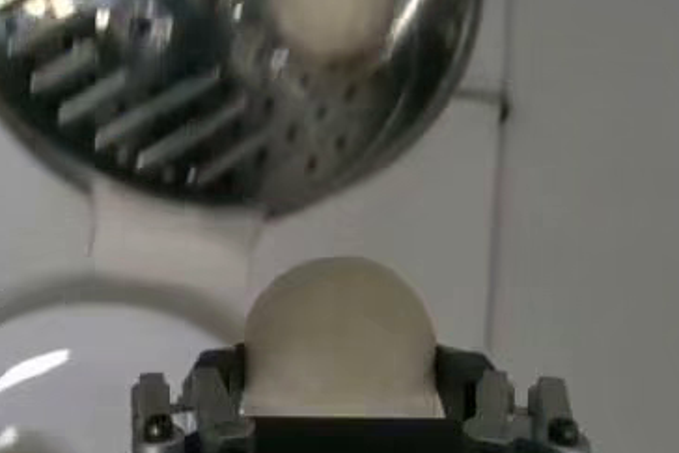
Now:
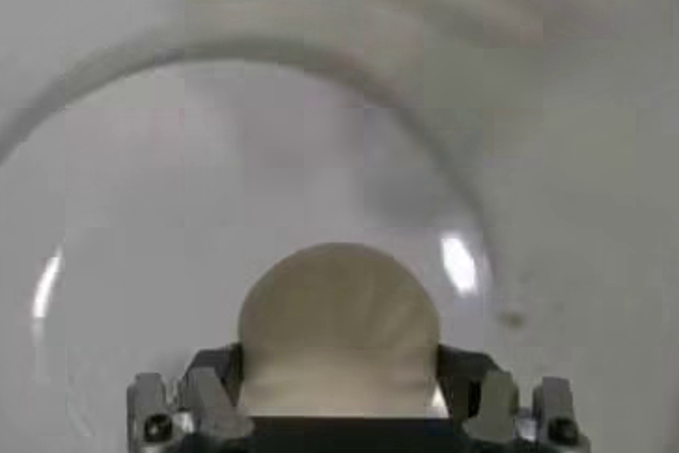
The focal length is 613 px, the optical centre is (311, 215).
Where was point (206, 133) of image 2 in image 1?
[24, 406]
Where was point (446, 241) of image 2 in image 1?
hidden
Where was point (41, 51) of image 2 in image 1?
out of view
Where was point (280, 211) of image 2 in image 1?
[95, 445]
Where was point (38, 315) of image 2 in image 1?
out of view
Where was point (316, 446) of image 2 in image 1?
on the gripper
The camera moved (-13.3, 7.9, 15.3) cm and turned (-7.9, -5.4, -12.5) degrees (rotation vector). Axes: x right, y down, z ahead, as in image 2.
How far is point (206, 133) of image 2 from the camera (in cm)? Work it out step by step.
In image 1: (24, 406)
Lens distortion: small
With the camera's turn undone = (24, 406) rotated by (7.9, 5.4, 12.5) degrees = (75, 256)
Disparity in x = 75 - 206 = -131 px
Pixels from centre = 75 - 311 = -236 px
Depth = (focal length * move right - pixels from centre * move ahead) / disparity = (613 * (-13.3) - (-236) * 15.3) / (-131) = (-8152.9 - (-3610.8)) / (-131) = -4542.1 / (-131) = 34.7 cm
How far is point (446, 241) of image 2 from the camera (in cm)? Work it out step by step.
In image 1: hidden, so can't triangulate
Depth ~ 37.3 cm
